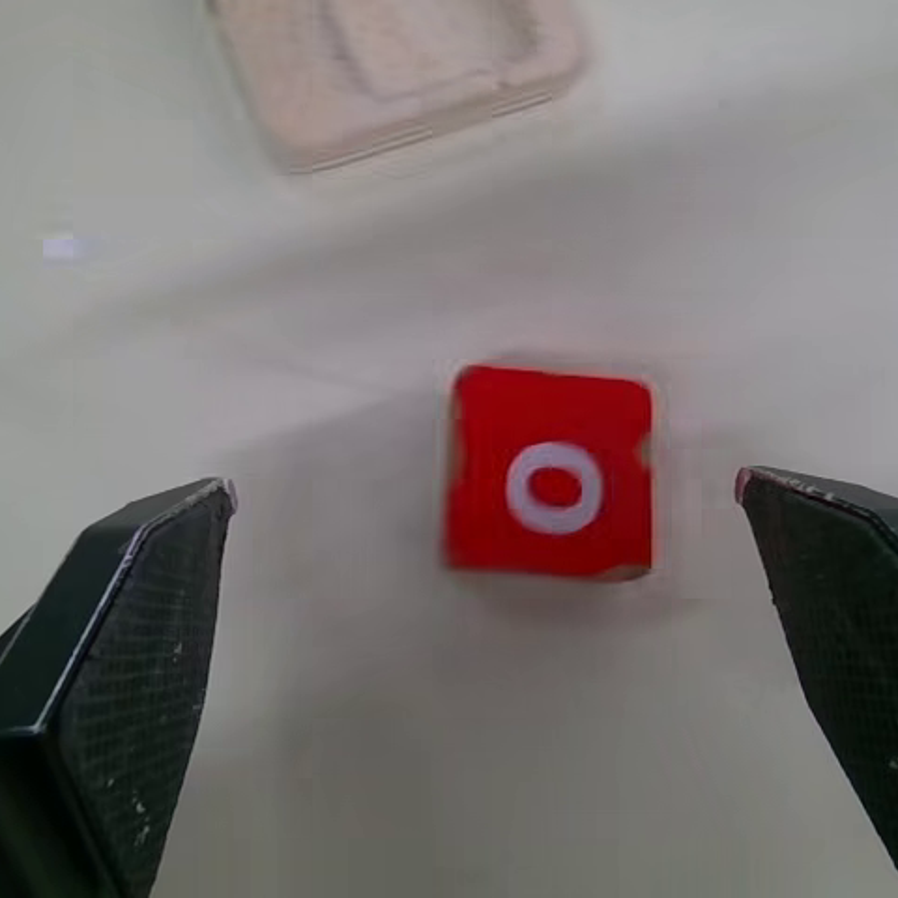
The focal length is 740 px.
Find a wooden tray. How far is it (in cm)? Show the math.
Position in the image: (395, 66)
Endpoints: (240, 86), (569, 86)
Span in the image = 569 − 240 = 329 px
True span ≈ 5.6 cm
Distance from the camera = focal length × true span / span in the image = 740 × 5.6 / 329 = 12.6 cm
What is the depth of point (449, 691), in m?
0.100
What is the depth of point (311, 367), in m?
0.114
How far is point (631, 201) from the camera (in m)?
0.121
